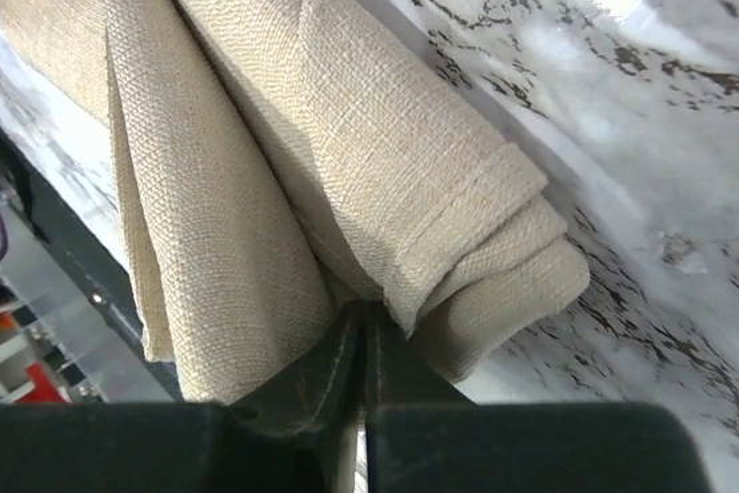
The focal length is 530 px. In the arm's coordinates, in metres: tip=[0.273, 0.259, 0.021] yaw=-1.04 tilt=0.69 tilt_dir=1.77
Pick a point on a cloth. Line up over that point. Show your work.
Cloth: at (296, 160)
Where the gripper would land: (384, 297)
Gap right in the image ≈ -0.012 m
Gap up in the image ≈ 0.049 m
Image right, in the arm's axes = (cos(yaw), sin(yaw)) = (cos(-1.04), sin(-1.04)) = (0.506, -0.862)
Image up, in the arm's axes = (-sin(yaw), cos(yaw)) = (0.862, 0.506)
Move = gap right · image right + gap up · image up = -0.012 · (0.506, -0.862) + 0.049 · (0.862, 0.506) = (0.036, 0.035) m
New position = tip + move = (0.273, 0.259) + (0.036, 0.035) = (0.309, 0.294) m
Length of the move = √(0.036² + 0.035²) = 0.050 m
Lined up to begin with (within 0.02 m)? 0.050 ≥ 0.02, so no
